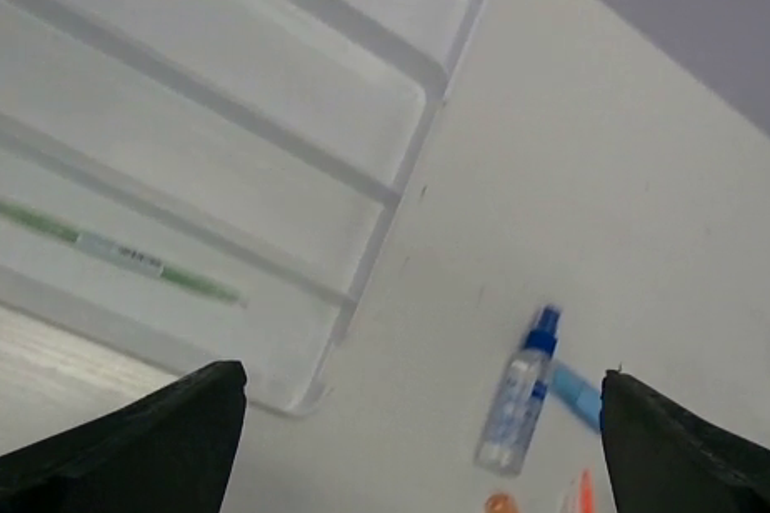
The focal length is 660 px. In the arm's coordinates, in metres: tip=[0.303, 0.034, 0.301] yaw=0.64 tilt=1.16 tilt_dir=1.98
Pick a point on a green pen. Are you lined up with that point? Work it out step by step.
Green pen: at (32, 219)
Spot straight below the gripper: (211, 422)
Gap right in the picture ≈ -0.107 m
Gap up in the picture ≈ 0.108 m
Picture right, in the arm's axes = (cos(yaw), sin(yaw)) = (cos(0.64), sin(0.64)) = (0.802, 0.597)
Picture up, in the arm's axes = (-sin(yaw), cos(yaw)) = (-0.597, 0.802)
Move = gap right × picture right + gap up × picture up = -0.107 × (0.802, 0.597) + 0.108 × (-0.597, 0.802) = (-0.150, 0.023) m
New position = tip + move = (0.303, 0.034) + (-0.150, 0.023) = (0.153, 0.057) m
Length of the move = √((-0.150)² + 0.023²) = 0.152 m
Lined up (within 0.02 m)? 0.152 ≥ 0.02, so no
